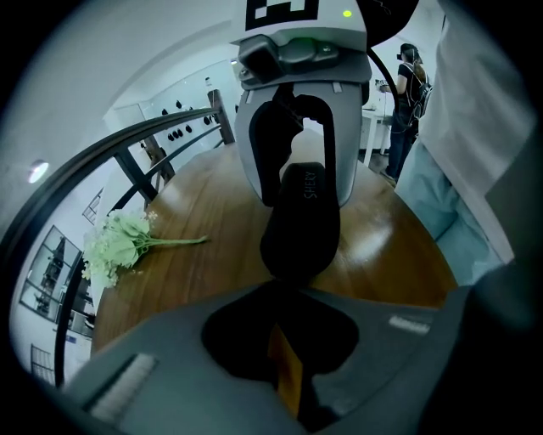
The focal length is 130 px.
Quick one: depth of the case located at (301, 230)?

~91 mm

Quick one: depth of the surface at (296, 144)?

~360 mm

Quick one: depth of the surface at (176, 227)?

~205 mm

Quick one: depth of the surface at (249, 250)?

~148 mm

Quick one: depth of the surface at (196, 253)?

~157 mm

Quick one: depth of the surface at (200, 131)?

~2927 mm

